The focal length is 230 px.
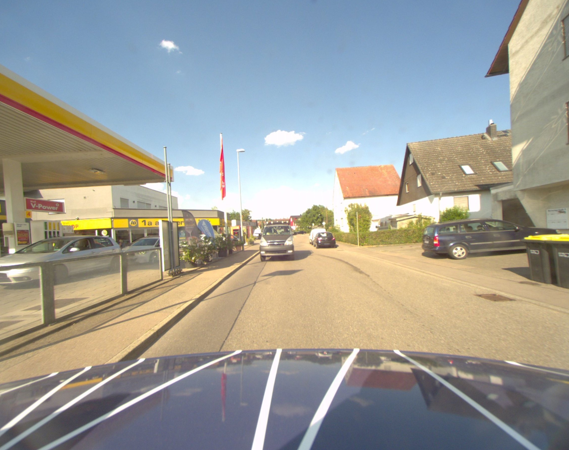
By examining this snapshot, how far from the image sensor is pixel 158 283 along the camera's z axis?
21.9ft

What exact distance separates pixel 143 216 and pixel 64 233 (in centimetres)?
1122

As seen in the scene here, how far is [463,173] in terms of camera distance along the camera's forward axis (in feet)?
67.5

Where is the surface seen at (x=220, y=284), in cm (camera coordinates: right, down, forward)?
(-199, 186, 694)

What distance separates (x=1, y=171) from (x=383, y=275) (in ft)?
52.9

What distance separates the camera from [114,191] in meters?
19.5

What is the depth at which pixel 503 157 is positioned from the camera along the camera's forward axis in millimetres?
20966

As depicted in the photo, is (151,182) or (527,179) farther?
(151,182)

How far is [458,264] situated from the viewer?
873 centimetres

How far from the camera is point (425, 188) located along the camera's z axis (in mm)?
22055

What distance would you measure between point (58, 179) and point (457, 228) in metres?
18.5

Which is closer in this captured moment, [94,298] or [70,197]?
[94,298]

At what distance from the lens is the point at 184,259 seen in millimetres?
8759

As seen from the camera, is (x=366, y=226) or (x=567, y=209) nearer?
(x=567, y=209)

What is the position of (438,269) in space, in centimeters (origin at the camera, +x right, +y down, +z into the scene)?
(544, 161, 815)

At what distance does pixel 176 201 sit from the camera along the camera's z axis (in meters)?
31.1

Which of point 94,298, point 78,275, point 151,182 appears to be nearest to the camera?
point 78,275

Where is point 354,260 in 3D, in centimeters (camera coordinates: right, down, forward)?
(363, 189, 1188)

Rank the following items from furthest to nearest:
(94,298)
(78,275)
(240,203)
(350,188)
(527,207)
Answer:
(350,188) → (240,203) → (527,207) → (94,298) → (78,275)

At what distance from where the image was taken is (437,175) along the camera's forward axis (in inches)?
825

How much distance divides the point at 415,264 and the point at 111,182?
15.8 meters

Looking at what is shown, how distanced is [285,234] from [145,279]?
7581 millimetres

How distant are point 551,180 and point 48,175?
20.8 metres
